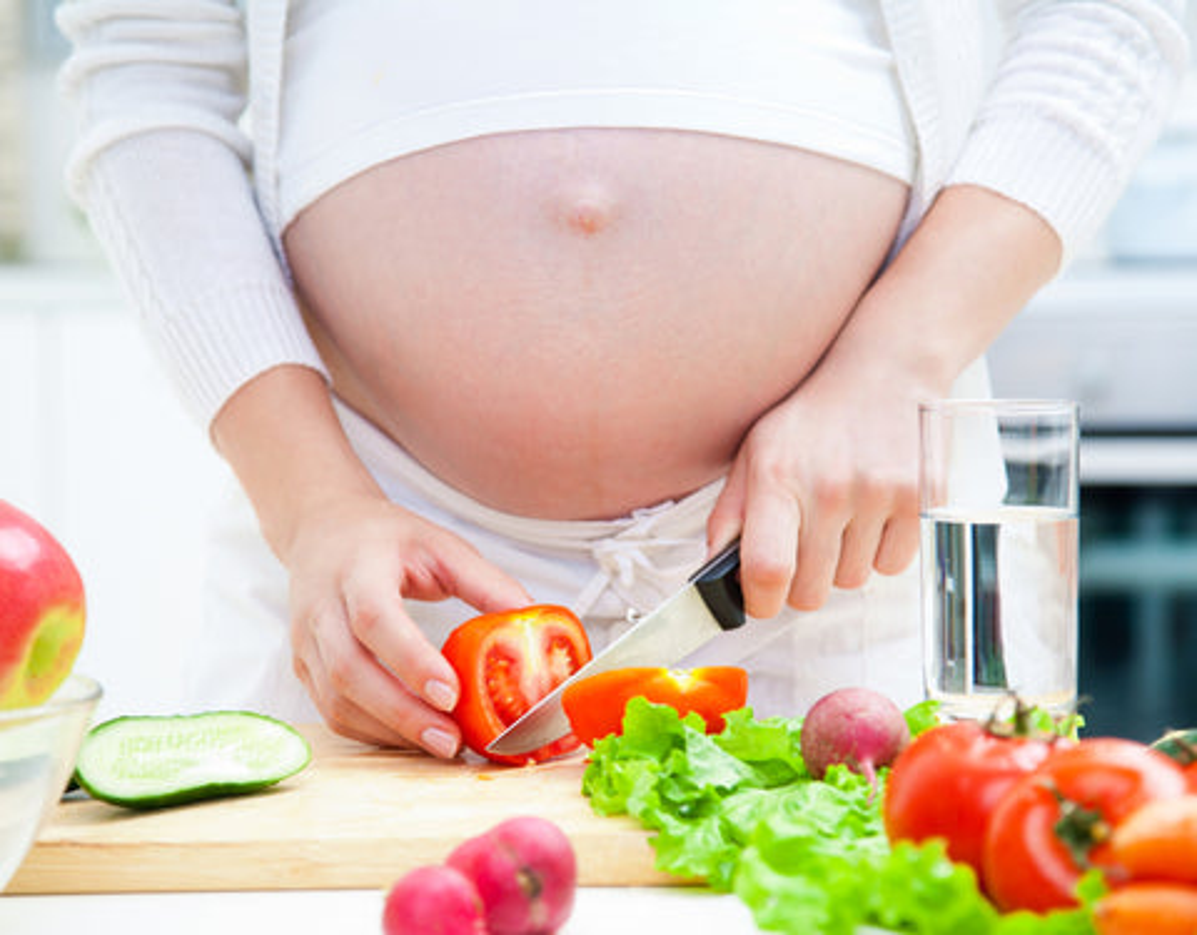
Along its longest axis, the cucumber slice measures 0.108 meters.
The distance between the lens and the cucumber slice is 1.037 meters.
The real-world distance between the cucumber slice @ x=188, y=756 and the kitchen knife @ x=644, y=647 is approximately 0.230 meters.
In the comparison of the glass of water @ x=998, y=554 and the red tomato @ x=1068, y=819, the larger is the glass of water.
The breadth of the cucumber slice is about 0.039 meters.
